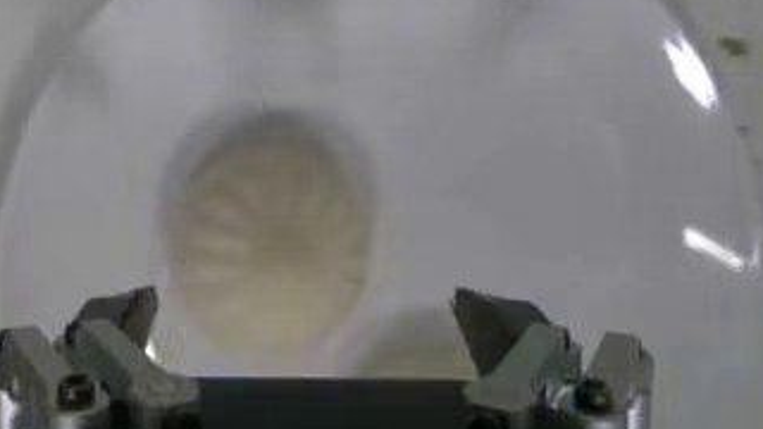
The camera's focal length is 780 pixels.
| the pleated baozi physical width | 81 mm |
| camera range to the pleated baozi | 318 mm |
